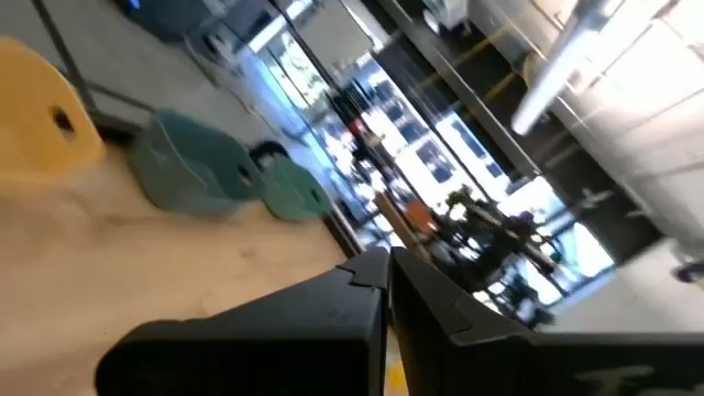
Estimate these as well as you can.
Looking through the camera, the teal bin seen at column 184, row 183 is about 34 centimeters away.
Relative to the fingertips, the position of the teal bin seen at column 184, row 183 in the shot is higher.
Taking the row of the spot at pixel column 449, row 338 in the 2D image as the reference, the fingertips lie above it.
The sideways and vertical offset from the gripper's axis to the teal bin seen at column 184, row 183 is 18 centimeters left and 4 centimeters down.
